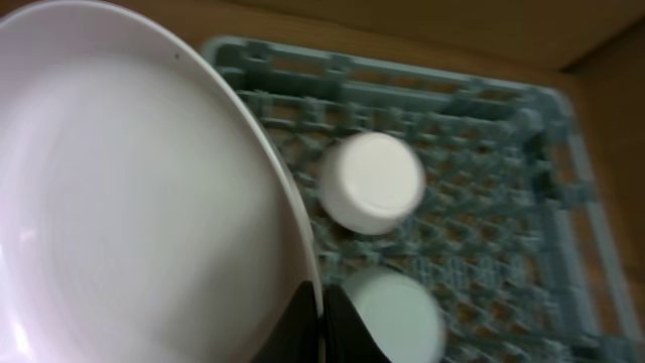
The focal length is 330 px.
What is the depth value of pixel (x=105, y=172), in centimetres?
12.6 cm

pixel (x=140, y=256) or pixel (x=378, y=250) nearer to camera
Pixel (x=140, y=256)

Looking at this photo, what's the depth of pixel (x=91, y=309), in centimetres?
12.9 cm

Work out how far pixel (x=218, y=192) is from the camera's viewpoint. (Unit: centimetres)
11.8 cm

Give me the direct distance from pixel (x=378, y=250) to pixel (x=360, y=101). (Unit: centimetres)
20.2 cm

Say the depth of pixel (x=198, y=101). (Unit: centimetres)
11.5 cm

